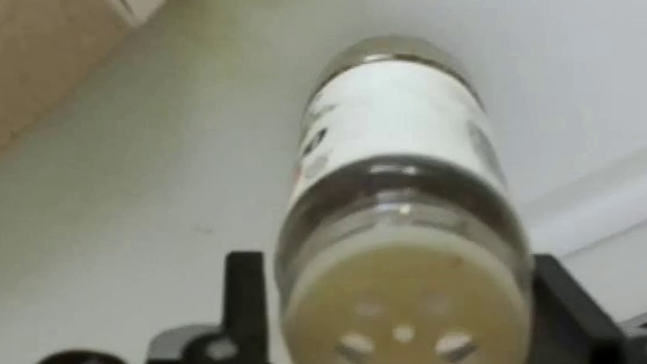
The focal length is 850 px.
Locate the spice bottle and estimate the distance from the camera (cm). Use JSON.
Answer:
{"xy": [404, 231], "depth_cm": 14.3}

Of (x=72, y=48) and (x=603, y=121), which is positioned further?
(x=603, y=121)

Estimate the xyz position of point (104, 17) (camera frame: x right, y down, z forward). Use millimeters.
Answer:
(-43, -32, 165)

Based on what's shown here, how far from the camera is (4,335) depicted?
293 mm

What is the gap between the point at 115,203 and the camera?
26.1 centimetres

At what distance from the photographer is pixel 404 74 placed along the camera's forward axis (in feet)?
0.646

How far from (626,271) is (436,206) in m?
0.177

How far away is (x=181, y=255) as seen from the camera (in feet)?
0.885

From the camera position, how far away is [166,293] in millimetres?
279

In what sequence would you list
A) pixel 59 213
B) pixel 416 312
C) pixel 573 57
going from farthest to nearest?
pixel 59 213
pixel 573 57
pixel 416 312

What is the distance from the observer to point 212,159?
0.823ft

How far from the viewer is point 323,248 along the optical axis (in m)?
0.149

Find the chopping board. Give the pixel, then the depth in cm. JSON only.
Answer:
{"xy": [131, 190], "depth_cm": 25.9}

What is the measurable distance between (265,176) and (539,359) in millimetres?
118

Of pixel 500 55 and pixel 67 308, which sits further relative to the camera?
pixel 67 308

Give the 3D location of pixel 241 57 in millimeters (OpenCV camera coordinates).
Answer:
(-23, -34, 234)

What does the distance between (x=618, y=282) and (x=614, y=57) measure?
0.348 feet

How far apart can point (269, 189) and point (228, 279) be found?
0.358 ft

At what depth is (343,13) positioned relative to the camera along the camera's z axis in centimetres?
22.7
